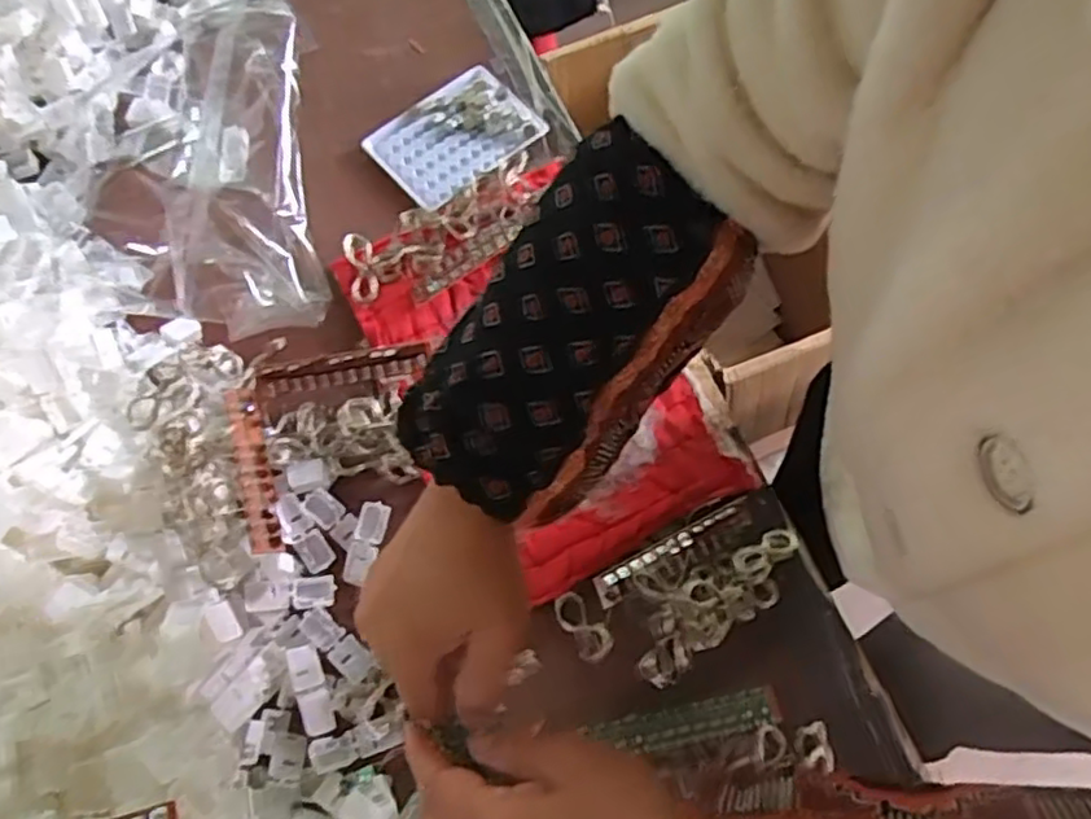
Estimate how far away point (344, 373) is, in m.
0.562
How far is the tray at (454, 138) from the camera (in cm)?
66.6
